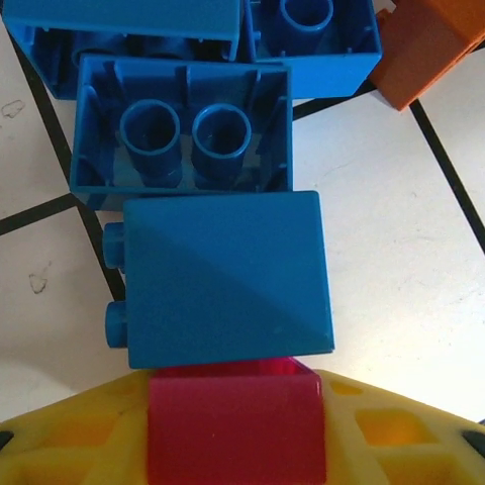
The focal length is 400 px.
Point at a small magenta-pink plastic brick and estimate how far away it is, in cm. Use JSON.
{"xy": [237, 425], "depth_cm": 7.0}
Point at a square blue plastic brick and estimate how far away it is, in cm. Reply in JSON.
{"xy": [223, 278], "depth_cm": 7.5}
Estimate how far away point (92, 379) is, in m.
0.10
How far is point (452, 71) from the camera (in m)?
0.12
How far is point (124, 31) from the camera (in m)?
0.08
